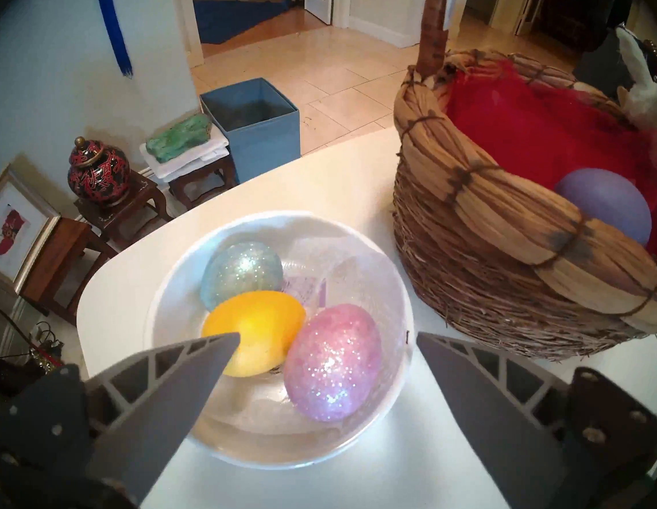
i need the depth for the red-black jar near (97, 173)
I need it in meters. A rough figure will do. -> Approximately 0.78 m.
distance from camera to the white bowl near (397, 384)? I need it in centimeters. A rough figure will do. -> Approximately 12 cm.
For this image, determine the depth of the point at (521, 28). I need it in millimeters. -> Approximately 3234 mm.
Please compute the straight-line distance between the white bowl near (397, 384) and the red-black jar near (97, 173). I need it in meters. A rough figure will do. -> Approximately 1.05 m.
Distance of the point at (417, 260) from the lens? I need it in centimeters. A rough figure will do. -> Approximately 18 cm.
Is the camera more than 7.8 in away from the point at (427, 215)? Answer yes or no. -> No.
